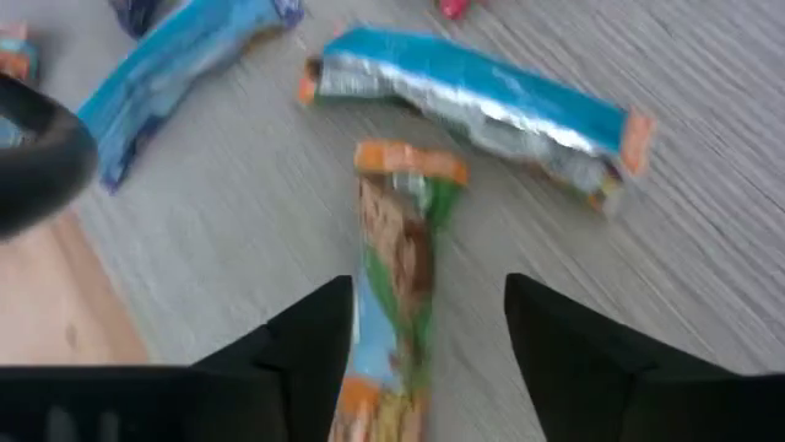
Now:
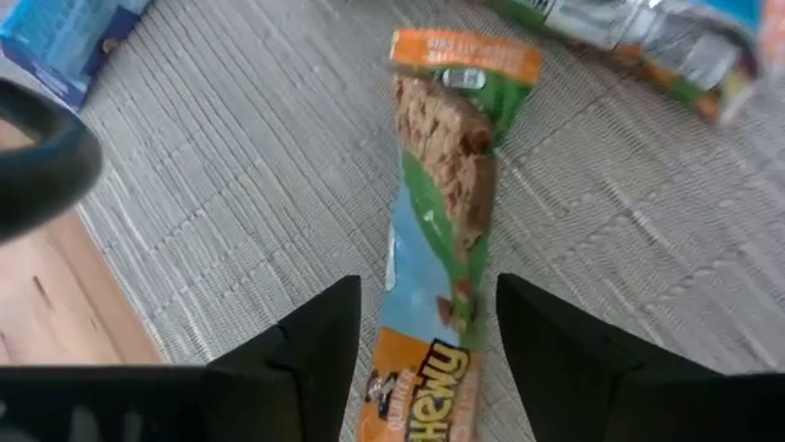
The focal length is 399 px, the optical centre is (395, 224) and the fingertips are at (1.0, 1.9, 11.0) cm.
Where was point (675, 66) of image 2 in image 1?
[566, 177]
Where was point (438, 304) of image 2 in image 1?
[389, 357]
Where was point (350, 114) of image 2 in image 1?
[327, 205]
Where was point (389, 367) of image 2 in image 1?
[351, 410]
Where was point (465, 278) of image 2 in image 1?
[410, 335]
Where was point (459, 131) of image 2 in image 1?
[401, 222]
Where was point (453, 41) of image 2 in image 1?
[402, 150]
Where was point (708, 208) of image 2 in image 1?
[603, 276]
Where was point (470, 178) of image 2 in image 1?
[411, 255]
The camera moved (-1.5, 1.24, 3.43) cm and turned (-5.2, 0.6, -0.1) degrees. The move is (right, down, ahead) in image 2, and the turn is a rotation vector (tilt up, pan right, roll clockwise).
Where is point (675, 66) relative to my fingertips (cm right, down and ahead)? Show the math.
Same point in image 1: (566, 177)
Lens distortion: small
Without the rotation = (566, 177) rotated by (5.2, -0.6, 0.1) degrees = (564, 140)
Shift in x = 564 - 675 = -111 px
Pixels from centre = 564 - 395 = 169 px
Depth = (focal length · move right - pixels from centre · move ahead) / shift = (399 · (-1.5) - 169 · 3.43) / (-111) = (-598.5 - 579.67) / (-111) = -1178.17 / (-111) = 10.6 cm
Right of the camera = (x - centre x) · depth / focal length = (675 - 395) · 10.6 / 399 = 7.4 cm
Down from the camera = (y - centre y) · depth / focal length = (66 - 224) · 10.6 / 399 = -4.2 cm
Offset = (right, down, depth) - fingertips = (7.4, -4.2, 10.6) - (1.0, 1.9, 11.0) = (6.4, -6.1, -0.4) cm
If I closed now, would that point be between the fingertips? no
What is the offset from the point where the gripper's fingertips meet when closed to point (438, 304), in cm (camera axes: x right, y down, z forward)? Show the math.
Same point in image 1: (389, 357)
Lens distortion: small
Without the rotation = (389, 357) rotated by (5.2, -0.6, 0.1) degrees = (385, 318)
Shift in x = 385 - 438 = -53 px
Pixels from centre = 385 - 395 = -10 px
Depth = (focal length · move right - pixels from centre · move ahead) / shift = (399 · (-1.5) - (-10) · 3.43) / (-53) = (-598.5 - (-34.3)) / (-53) = -564.2 / (-53) = 10.6 cm
Right of the camera = (x - centre x) · depth / focal length = (438 - 395) · 10.6 / 399 = 1.1 cm
Down from the camera = (y - centre y) · depth / focal length = (304 - 224) · 10.6 / 399 = 2.1 cm
Offset = (right, down, depth) - fingertips = (1.1, 2.1, 10.6) - (1.0, 1.9, 11.0) = (0.1, 0.2, -0.4) cm
If I closed now, would that point be between the fingertips? yes
